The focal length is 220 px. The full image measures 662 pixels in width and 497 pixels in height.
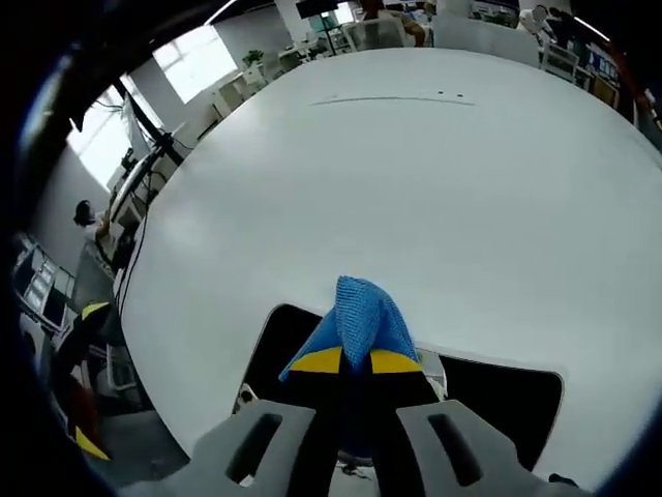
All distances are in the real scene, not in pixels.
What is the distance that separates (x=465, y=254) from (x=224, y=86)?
4864 millimetres

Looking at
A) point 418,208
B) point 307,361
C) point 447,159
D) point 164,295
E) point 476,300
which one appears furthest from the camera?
point 164,295

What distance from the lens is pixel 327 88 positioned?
0.423m

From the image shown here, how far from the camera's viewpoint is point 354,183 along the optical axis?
0.216 meters

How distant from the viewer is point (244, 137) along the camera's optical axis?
0.396 metres

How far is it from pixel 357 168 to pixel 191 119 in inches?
185.50

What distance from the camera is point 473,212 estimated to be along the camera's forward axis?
0.530ft

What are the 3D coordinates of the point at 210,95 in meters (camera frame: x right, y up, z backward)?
(-2.662, 3.148, -2.945)

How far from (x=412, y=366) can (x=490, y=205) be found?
15.8 centimetres

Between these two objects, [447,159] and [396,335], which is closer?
[396,335]

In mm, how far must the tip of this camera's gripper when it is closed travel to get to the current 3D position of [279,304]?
74

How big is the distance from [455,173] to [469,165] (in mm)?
23

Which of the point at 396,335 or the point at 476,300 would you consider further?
the point at 476,300

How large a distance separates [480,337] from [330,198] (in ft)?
0.593

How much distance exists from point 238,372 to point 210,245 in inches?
6.40

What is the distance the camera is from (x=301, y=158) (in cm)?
27.0

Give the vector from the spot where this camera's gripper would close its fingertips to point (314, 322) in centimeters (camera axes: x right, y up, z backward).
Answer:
(-3.1, 0.4, -2.4)

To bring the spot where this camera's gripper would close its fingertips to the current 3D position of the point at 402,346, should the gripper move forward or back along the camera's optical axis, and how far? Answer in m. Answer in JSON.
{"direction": "back", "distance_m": 0.027}

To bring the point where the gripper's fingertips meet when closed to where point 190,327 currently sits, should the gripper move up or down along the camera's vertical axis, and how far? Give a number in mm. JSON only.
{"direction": "down", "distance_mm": 29}

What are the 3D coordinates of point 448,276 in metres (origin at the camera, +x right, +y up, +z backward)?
(0.076, -0.018, -0.143)

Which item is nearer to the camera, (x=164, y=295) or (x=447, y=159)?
(x=447, y=159)

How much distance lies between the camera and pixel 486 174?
0.176 m

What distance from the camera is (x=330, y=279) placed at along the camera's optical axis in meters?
0.170

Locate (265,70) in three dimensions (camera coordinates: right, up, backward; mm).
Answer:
(-1174, 2759, -2316)

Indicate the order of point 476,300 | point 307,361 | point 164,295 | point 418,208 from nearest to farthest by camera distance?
point 307,361 → point 476,300 → point 418,208 → point 164,295

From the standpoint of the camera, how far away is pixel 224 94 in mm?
2991

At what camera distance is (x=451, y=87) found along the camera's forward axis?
29.5cm
